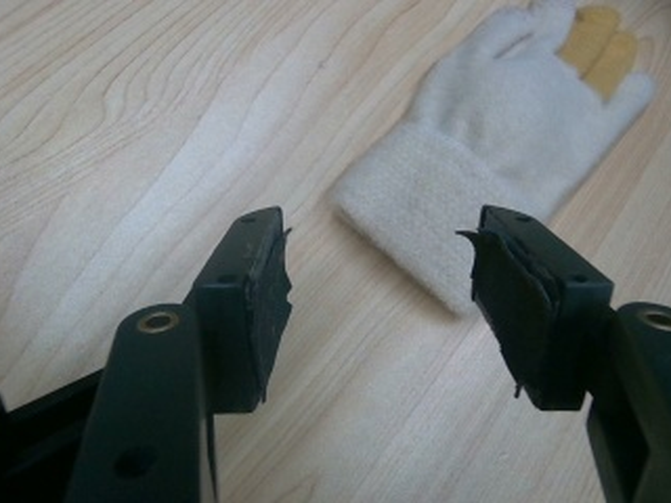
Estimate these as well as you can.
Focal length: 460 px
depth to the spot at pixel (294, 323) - 16.9cm.
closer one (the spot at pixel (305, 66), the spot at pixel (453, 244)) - The spot at pixel (453, 244).
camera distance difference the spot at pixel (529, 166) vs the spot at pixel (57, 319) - 3.8cm.
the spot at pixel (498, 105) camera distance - 19.1cm.
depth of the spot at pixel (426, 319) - 17.9cm.
